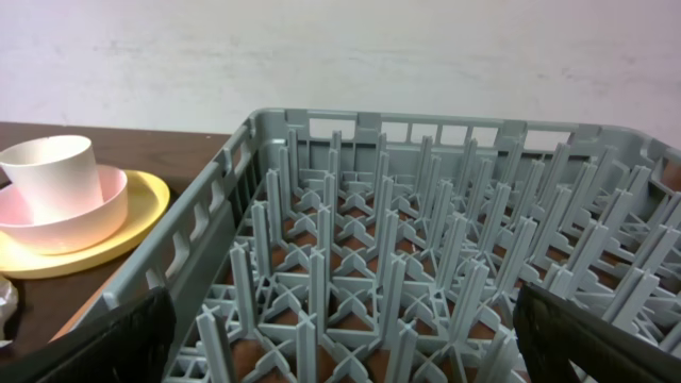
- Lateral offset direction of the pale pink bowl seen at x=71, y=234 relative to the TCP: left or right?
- From what I can see, left.
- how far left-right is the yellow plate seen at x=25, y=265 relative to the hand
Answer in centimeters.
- 29 cm to the left to line up with the yellow plate seen at x=25, y=265.
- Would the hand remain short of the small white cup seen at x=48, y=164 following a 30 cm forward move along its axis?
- Nope.
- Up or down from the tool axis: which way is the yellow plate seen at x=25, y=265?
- To aim directly at the yellow plate seen at x=25, y=265, the end effector must shift, in its own frame, down.
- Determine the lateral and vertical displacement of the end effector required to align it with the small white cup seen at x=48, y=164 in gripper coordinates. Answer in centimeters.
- In gripper coordinates, pointing the fingers straight at the small white cup seen at x=48, y=164 calls for a shift of 27 cm to the left and 4 cm down.
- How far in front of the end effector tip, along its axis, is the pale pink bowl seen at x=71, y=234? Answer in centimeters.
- Looks like 20 cm.
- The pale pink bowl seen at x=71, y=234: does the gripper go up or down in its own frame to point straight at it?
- In the tool frame, the vertical direction toward the pale pink bowl seen at x=71, y=234 is down.
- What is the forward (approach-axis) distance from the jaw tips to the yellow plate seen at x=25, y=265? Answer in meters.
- 0.18 m or so.
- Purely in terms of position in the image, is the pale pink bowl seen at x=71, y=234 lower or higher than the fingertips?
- The pale pink bowl seen at x=71, y=234 is higher in the image.
